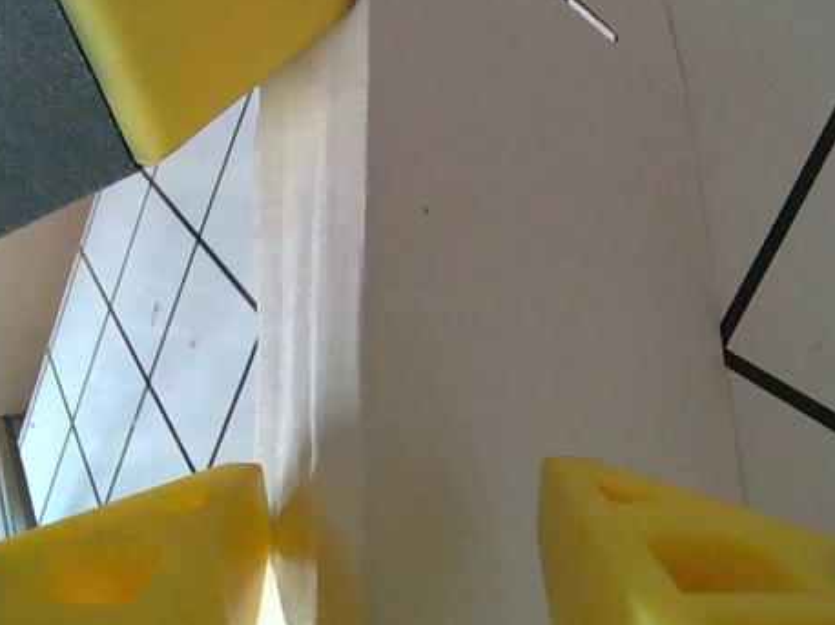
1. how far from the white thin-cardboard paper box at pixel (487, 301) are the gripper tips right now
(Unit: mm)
37
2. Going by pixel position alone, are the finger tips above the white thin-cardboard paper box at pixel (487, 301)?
no
